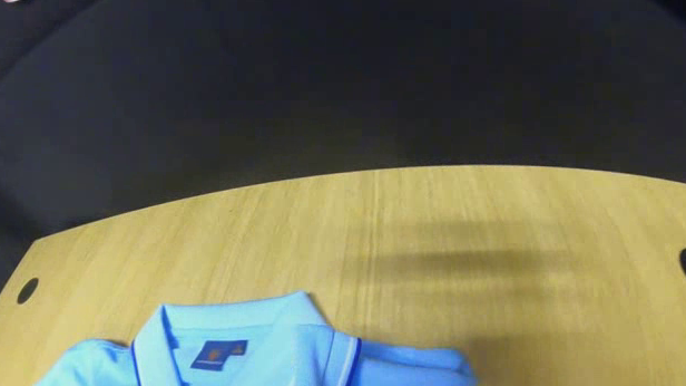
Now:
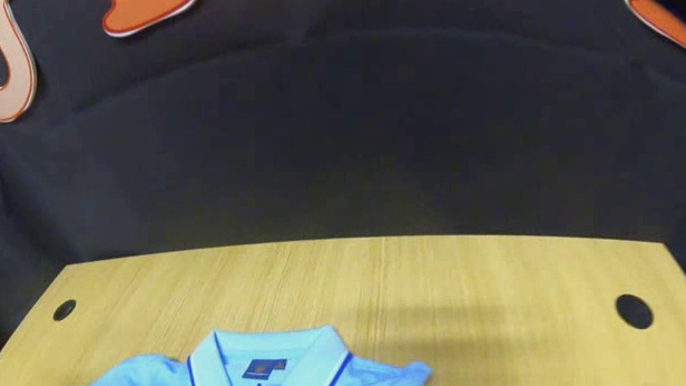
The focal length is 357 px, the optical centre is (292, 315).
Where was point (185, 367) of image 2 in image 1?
[129, 354]
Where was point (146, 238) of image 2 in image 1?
[101, 201]
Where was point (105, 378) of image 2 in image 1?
[54, 370]
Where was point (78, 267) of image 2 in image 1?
[45, 240]
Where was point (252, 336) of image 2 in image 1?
[207, 309]
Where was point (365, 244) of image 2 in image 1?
[353, 180]
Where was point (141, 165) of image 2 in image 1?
[74, 120]
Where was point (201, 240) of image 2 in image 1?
[158, 195]
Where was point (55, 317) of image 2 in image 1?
[18, 300]
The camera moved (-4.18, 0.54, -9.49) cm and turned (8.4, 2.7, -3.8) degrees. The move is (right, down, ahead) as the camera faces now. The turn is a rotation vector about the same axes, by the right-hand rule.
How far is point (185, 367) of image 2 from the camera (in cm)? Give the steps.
In image 1: (129, 354)
Lens distortion: too large to triangulate
Estimated depth ≈ 36.4 cm
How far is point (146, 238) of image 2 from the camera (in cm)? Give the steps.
In image 1: (101, 201)
Lens distortion: too large to triangulate
Estimated depth ≈ 53.5 cm
